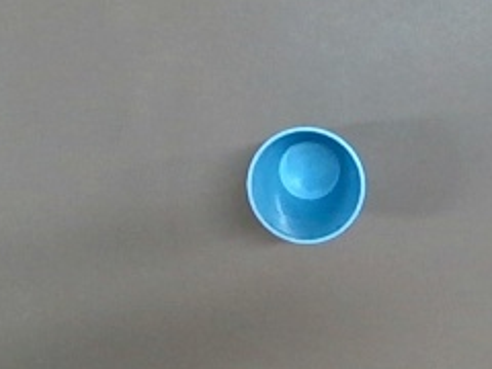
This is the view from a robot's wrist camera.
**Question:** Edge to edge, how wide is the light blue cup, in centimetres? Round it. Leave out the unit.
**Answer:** 9

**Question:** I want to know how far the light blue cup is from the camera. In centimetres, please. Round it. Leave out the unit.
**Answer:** 62

